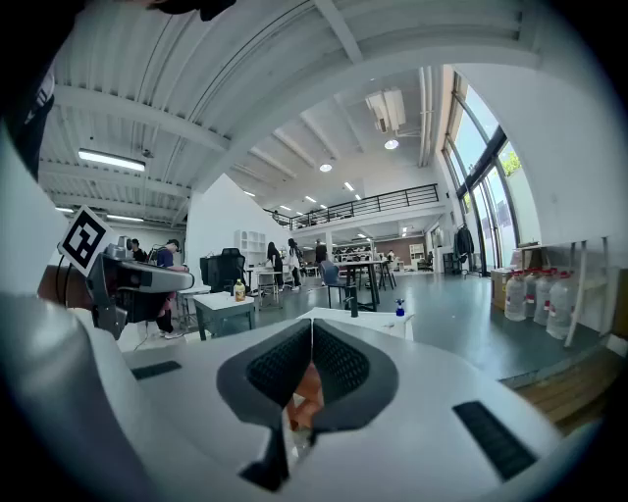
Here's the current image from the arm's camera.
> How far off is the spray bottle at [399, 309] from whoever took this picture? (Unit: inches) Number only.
17.7
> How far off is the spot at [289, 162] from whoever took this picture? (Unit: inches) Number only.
280.8
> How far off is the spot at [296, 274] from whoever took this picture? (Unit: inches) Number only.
174.1
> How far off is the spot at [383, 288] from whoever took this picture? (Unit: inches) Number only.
134.4
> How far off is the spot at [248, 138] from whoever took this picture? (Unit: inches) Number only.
58.1
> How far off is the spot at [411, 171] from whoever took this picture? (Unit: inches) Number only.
208.6
